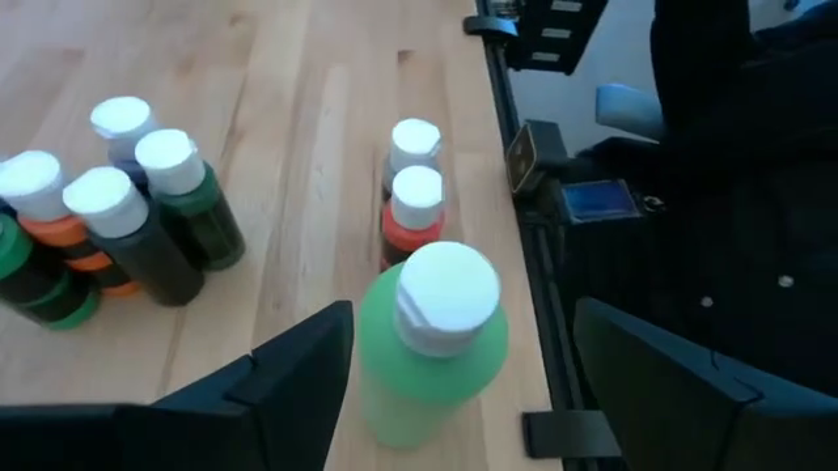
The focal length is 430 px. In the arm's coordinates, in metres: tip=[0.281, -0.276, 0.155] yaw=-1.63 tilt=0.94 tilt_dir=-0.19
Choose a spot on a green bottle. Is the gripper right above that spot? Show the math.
Green bottle: pixel (435, 327)
Spot straight below the gripper: (461, 313)
Gap right in the image ≈ -0.007 m
Gap up in the image ≈ -0.003 m
Image right, in the arm's axes = (cos(yaw), sin(yaw)) = (cos(-1.63), sin(-1.63)) = (-0.059, -0.998)
Image up, in the arm's axes = (-sin(yaw), cos(yaw)) = (0.998, -0.059)
Move = gap right × image right + gap up × image up = -0.007 × (-0.059, -0.998) + (-0.003) × (0.998, -0.059) = (-0.003, 0.007) m
New position = tip + move = (0.281, -0.276) + (-0.003, 0.007) = (0.278, -0.269) m
Distance to move = √((-0.003)² + 0.007²) = 0.008 m
Lined up (within 0.02 m)? 0.008 < 0.02, so yes
